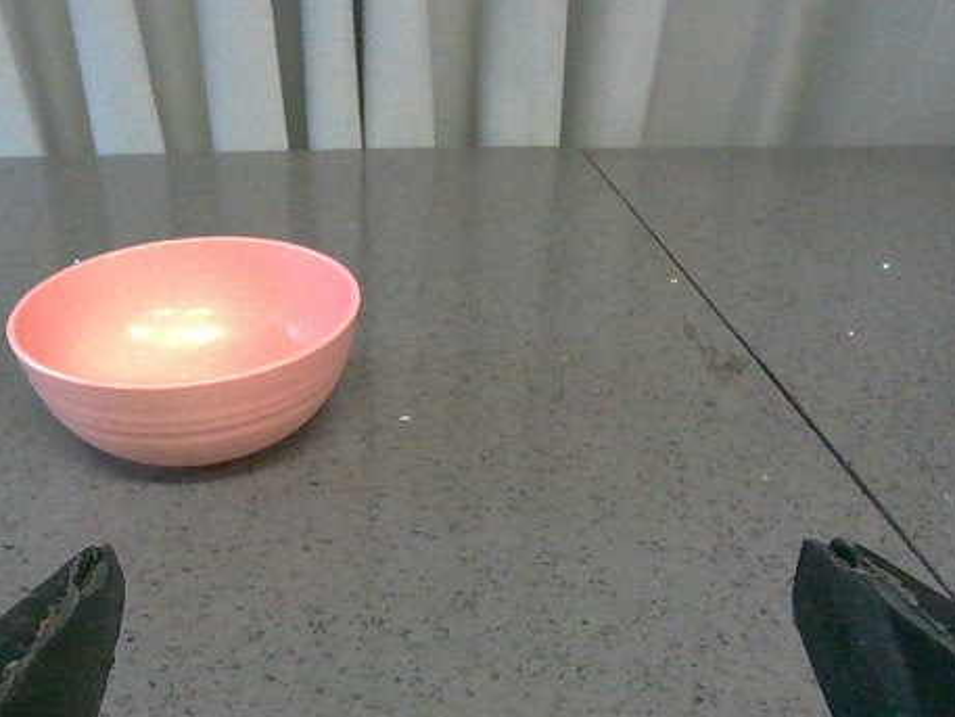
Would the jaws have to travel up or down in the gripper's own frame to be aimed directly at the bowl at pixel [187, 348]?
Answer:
Down.
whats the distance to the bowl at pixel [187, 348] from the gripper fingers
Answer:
298 mm.
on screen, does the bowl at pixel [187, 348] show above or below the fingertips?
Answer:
Above.
